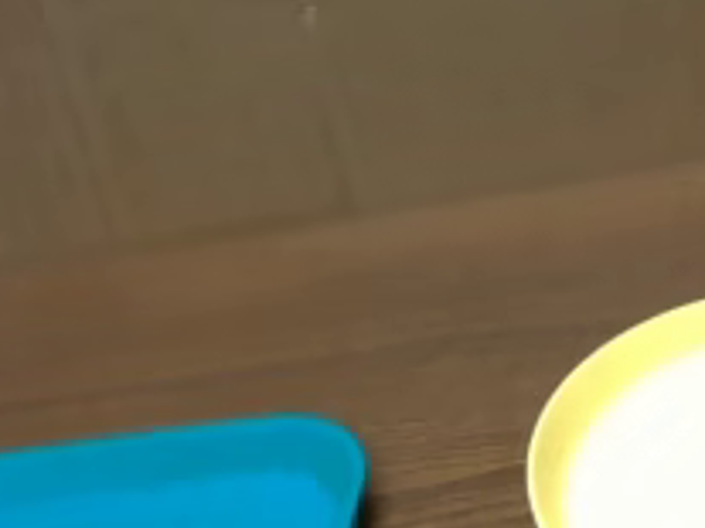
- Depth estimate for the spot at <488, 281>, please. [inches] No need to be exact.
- 21 in
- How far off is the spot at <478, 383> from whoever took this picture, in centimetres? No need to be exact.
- 47 cm
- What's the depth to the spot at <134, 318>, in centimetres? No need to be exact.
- 62 cm
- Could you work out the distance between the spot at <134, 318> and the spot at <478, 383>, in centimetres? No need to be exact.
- 22 cm
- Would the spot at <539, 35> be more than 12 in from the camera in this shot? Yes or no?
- yes
